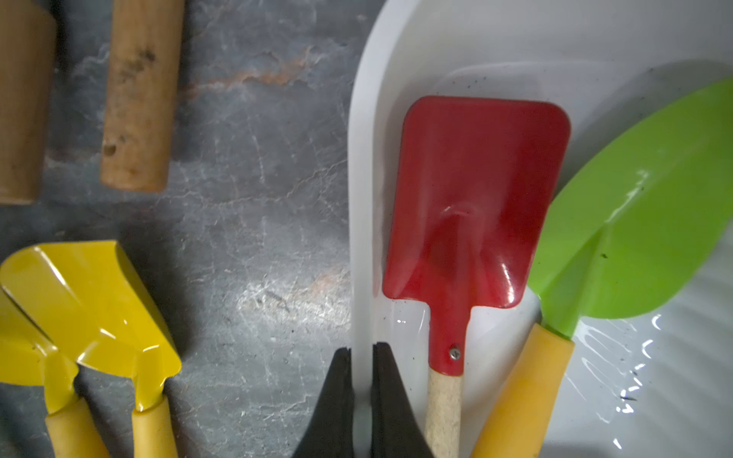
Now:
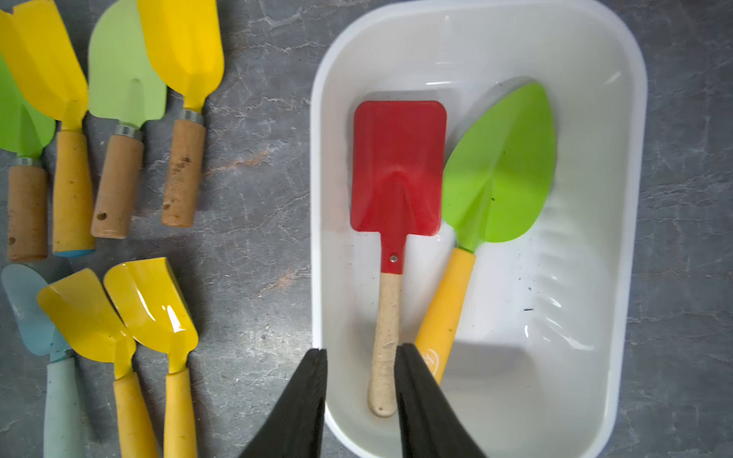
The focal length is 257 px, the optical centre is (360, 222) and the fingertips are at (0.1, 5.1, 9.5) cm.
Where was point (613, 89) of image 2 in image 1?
out of view
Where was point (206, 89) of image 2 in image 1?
out of view
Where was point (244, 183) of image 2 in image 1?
[259, 118]
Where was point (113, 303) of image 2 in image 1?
[24, 311]
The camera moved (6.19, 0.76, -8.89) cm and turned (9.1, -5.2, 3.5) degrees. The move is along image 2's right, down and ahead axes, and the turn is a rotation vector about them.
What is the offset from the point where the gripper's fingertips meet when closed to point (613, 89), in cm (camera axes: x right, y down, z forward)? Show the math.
In image 1: out of view, so can't triangulate
Depth by eye ≈ 13.3 cm
Right of the camera ≈ 13.2 cm
Down from the camera ≈ -6.4 cm
From the fingertips = (right, down, depth) - fingertips = (13.2, -6.4, 13.3) - (0.1, 5.1, 9.5) = (13.1, -11.5, 3.8) cm
Is that point where the fingertips would close? no
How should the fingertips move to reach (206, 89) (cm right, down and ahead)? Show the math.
In image 1: out of view, so can't triangulate
Depth by eye ≈ 21.4 cm
Right of the camera ≈ -12.9 cm
Down from the camera ≈ -10.3 cm
From the fingertips = (right, down, depth) - fingertips = (-12.9, -10.3, 21.4) - (0.1, 5.1, 9.5) = (-13.0, -15.4, 11.9) cm
Is that point where the fingertips would close? no
